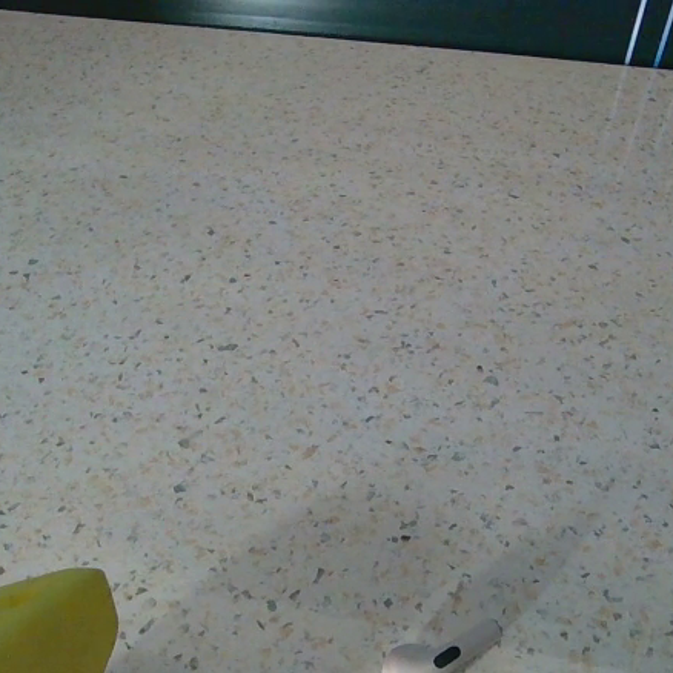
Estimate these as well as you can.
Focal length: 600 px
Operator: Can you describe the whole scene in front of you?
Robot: I'm looking at a pale speckled surface with a dark band along its far edge. A small white earbud lies near the bottom of the view, and something smooth and yellow shows in the lower left corner.
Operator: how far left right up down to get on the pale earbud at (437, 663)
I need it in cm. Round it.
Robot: right 1 centimeter and down 6 centimeters
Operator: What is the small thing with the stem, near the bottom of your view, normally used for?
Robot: Listening to audio
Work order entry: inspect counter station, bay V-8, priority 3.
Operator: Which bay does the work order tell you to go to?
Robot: Bay V-8
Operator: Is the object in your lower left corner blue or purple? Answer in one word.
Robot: Yellow
